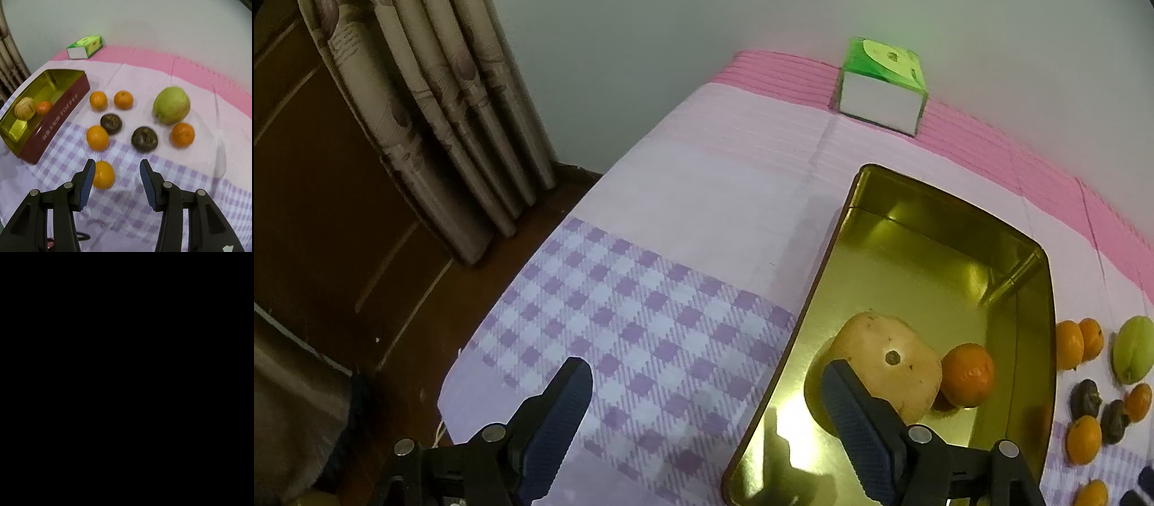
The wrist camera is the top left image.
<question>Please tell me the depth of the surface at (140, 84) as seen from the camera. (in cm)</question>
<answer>28.2 cm</answer>
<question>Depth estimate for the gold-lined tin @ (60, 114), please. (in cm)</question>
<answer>21.0 cm</answer>
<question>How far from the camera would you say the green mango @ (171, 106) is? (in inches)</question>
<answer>7.0 in</answer>
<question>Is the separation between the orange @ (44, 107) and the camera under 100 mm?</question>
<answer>No</answer>
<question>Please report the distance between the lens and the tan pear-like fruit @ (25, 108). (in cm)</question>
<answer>19.8 cm</answer>
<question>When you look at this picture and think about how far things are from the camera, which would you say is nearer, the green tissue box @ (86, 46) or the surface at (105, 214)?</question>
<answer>The surface at (105, 214)</answer>
